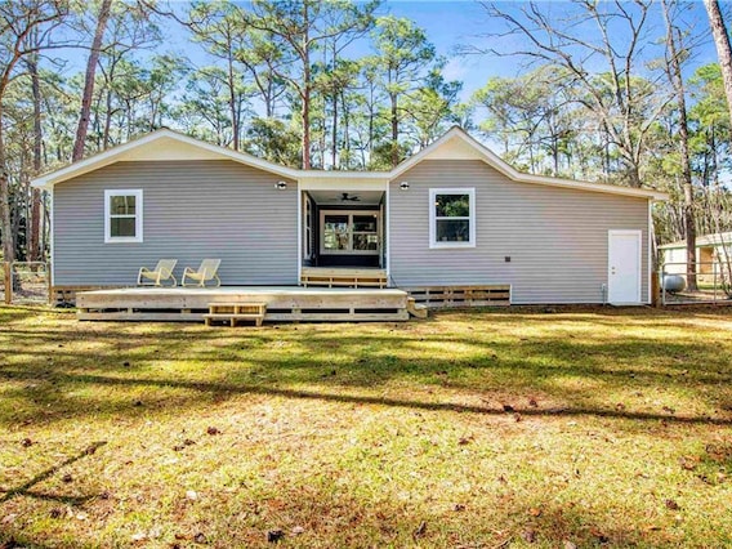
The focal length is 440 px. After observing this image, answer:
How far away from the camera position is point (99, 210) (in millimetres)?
10364

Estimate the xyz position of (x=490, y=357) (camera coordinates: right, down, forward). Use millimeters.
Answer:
(1507, 1010, 5386)

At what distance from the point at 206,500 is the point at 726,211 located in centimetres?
3994

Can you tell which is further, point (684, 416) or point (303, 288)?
point (303, 288)

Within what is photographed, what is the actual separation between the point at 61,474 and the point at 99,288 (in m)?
8.92

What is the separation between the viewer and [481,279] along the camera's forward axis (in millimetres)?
10703

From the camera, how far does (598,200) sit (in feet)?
35.3

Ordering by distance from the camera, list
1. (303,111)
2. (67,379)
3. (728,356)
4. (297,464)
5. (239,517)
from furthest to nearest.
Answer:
(303,111) > (728,356) > (67,379) > (297,464) > (239,517)

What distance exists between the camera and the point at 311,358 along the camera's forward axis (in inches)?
209

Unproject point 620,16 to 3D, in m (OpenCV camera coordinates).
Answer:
(8.73, -8.87, 15.33)

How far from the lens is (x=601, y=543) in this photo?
2.03 meters

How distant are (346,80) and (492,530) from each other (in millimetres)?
22317

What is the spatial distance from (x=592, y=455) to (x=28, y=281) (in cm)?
1333

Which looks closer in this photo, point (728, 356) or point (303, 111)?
point (728, 356)

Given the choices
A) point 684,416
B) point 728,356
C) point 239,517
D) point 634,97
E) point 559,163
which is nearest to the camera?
point 239,517

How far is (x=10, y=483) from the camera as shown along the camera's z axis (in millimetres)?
2465

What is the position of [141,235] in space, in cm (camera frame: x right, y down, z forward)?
(-539, -94, 1041)

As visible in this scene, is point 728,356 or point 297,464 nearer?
point 297,464

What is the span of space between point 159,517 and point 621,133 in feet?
63.8

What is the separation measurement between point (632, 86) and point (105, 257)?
1855 cm

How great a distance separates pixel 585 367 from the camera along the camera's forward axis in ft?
16.3

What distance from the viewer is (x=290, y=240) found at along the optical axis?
34.5 feet

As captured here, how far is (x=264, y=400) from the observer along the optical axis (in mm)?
3884
